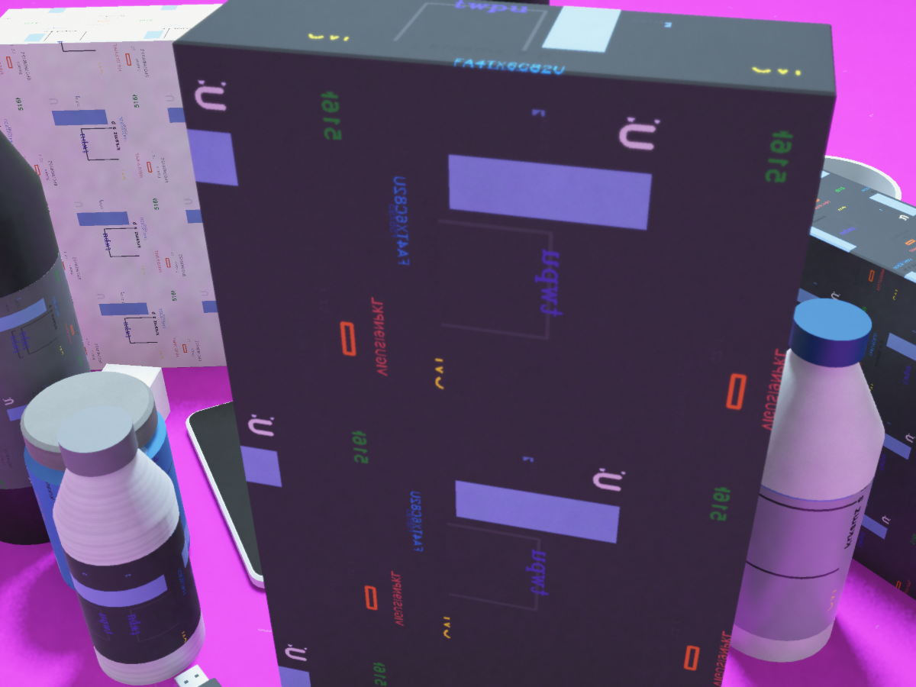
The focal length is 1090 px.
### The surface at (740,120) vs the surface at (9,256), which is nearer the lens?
the surface at (740,120)

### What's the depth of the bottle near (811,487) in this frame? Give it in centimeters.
about 44.4cm

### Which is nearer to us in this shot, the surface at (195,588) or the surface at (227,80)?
the surface at (227,80)

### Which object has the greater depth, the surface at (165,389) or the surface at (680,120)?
the surface at (165,389)

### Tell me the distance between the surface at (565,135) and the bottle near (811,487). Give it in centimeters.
about 21.8cm

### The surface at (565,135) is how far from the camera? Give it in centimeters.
about 29.9cm

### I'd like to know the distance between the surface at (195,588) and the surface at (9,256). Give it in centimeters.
about 17.3cm

